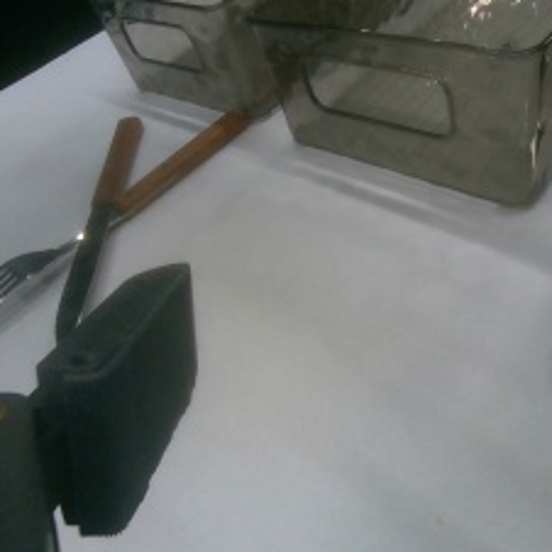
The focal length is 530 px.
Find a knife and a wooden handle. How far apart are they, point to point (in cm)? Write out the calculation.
Knife: pixel (123, 147), depth: about 34.6 cm
Wooden handle: pixel (228, 128), depth: about 33.4 cm
Gap across the image: about 7.2 cm
Depth gap = 34.6 - 33.4 = 1.2 cm
Distance = sqrt(gap across the image^2 + depth gap^2) = sqrt(7.2^2 + 1.2^2) = 7.3 cm
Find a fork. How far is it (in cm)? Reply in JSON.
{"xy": [23, 277], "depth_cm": 27.3}
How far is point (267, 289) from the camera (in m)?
0.24
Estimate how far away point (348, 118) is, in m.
0.27
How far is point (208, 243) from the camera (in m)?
0.28
